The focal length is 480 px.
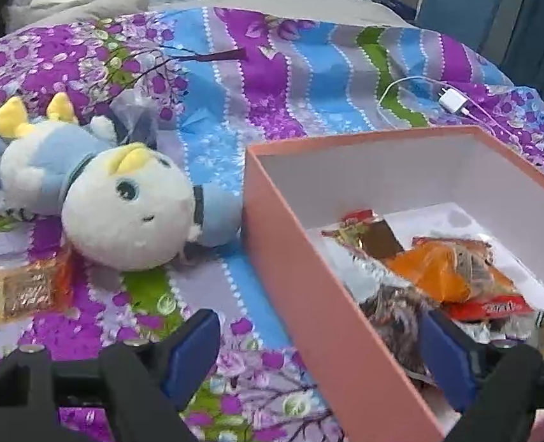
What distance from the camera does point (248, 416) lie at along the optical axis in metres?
0.35

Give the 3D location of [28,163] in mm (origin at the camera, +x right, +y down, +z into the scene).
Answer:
(-244, -55, 429)

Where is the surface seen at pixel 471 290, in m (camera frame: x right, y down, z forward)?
(0.187, 0.067, 0.419)

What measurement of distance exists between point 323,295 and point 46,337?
248 mm

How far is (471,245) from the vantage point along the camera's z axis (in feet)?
1.72

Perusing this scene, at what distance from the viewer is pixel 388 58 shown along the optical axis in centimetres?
83.6

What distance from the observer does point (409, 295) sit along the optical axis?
0.35m

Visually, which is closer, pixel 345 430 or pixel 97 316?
pixel 345 430

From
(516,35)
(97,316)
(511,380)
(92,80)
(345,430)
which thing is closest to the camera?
(511,380)

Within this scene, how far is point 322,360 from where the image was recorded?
1.172ft

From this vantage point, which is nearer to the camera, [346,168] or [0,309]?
[0,309]

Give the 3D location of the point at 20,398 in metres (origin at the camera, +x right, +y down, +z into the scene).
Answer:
(-0.052, 0.036, 0.082)

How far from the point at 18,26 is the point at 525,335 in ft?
3.23

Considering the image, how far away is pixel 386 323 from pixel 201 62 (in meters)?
0.52

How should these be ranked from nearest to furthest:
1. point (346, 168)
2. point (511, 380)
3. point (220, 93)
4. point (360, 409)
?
point (511, 380), point (360, 409), point (346, 168), point (220, 93)

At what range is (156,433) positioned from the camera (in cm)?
6.8

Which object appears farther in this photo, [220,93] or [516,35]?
[516,35]

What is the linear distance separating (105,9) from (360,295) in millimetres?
729

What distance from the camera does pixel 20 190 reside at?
43.3 centimetres

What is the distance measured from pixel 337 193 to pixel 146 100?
0.27m

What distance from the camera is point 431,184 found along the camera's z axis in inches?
22.86

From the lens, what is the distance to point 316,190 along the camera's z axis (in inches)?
20.27

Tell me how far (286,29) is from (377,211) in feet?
1.27
